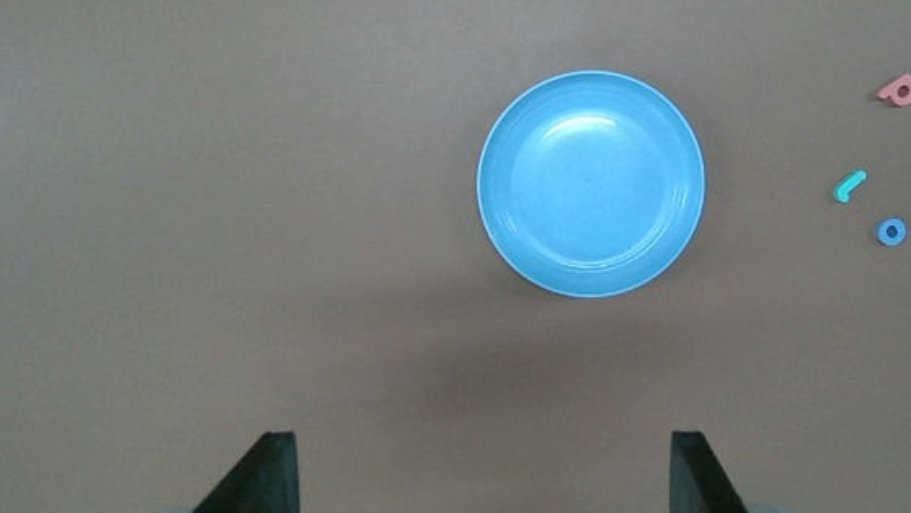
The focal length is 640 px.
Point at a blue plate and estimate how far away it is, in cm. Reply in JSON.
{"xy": [591, 175], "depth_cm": 56.6}
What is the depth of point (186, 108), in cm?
56.1
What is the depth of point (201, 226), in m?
0.572
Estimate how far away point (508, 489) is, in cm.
60.2
